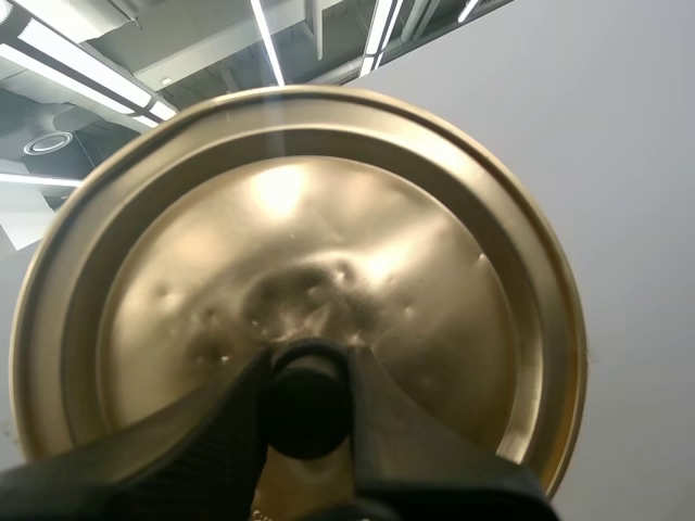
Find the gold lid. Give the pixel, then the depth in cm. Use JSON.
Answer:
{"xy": [326, 270], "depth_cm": 13.4}

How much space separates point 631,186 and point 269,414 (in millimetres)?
410

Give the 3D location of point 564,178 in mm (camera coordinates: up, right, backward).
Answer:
(70, 194, -386)

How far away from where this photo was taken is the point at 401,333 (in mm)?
136

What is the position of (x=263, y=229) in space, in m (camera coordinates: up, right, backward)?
(0.008, -0.028, -0.134)

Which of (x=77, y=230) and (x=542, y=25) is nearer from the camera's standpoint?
(x=77, y=230)

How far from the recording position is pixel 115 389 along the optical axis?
13.4 cm

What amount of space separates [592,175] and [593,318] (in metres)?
0.136

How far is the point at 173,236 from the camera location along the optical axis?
5.24 inches

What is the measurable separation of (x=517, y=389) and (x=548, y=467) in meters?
0.025

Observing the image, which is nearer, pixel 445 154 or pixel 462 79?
pixel 445 154

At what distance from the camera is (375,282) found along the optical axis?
0.136 m

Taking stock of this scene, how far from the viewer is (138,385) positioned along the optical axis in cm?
13.4

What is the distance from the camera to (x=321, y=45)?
9.312 ft

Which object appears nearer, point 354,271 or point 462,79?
point 354,271

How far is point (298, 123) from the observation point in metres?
0.131

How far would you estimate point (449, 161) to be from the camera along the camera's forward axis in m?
0.132

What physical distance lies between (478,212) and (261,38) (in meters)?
2.739
